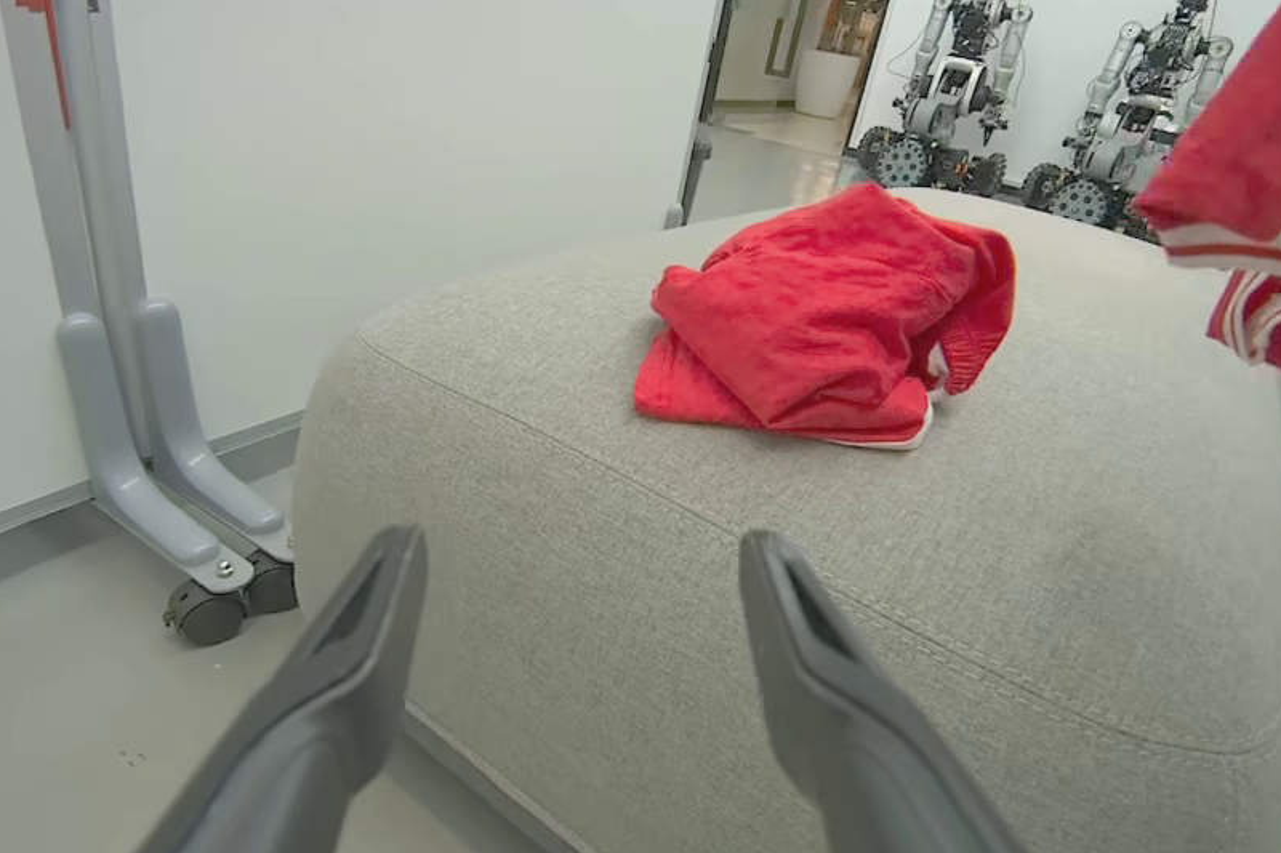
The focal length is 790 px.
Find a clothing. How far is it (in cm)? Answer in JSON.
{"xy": [839, 317], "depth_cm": 34.4}
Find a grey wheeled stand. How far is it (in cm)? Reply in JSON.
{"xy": [156, 469], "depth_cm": 76.3}
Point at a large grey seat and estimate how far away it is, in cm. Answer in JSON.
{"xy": [1052, 554], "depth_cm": 32.5}
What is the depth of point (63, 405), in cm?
66.9
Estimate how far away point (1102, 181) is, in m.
2.996
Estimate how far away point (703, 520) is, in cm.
35.1
